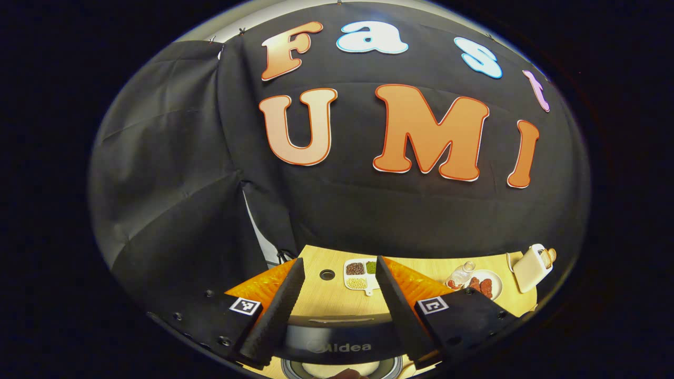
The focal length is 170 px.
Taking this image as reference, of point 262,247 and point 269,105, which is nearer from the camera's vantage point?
point 269,105

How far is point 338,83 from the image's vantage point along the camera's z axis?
440 mm

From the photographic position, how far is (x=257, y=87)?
1.788ft

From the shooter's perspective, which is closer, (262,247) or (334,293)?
(334,293)

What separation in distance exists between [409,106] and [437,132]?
0.386 feet

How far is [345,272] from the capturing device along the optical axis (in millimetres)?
562

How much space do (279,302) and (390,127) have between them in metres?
0.516

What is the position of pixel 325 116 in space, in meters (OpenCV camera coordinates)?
(-0.036, -0.293, 0.512)

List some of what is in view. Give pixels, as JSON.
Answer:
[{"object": "black rice cooker", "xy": [337, 345]}]

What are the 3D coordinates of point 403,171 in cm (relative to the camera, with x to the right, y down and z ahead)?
(21.2, -7.5, 49.8)

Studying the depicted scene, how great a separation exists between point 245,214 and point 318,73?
0.864 meters

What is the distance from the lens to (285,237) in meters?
1.029

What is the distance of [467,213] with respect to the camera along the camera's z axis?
1.463ft

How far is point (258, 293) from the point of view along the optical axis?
0.287 feet

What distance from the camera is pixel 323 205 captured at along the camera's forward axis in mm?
690

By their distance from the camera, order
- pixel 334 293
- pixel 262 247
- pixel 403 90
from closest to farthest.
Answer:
pixel 403 90 < pixel 334 293 < pixel 262 247

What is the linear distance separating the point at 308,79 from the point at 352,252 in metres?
0.800

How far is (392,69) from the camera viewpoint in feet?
1.172
